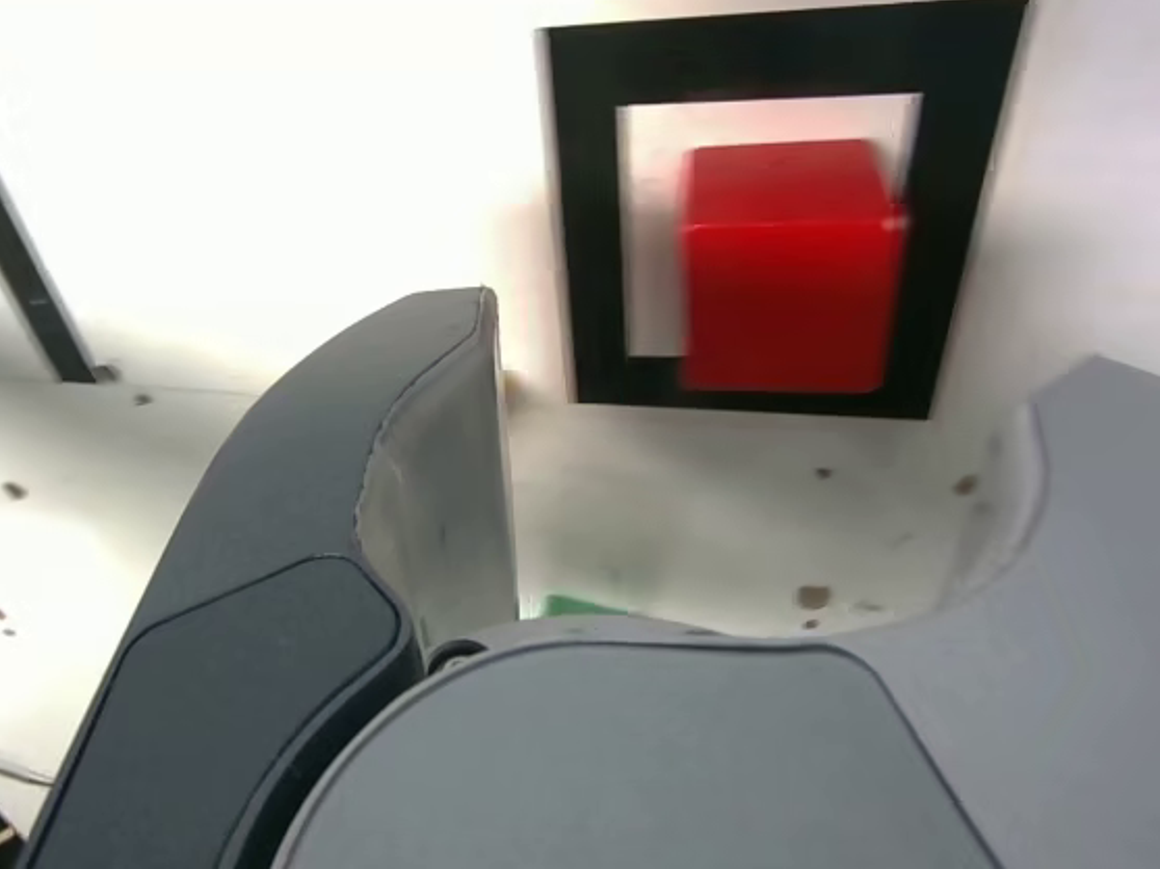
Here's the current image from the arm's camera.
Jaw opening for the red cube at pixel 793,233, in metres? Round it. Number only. 0.04
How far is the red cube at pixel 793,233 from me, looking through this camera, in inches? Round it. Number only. 6
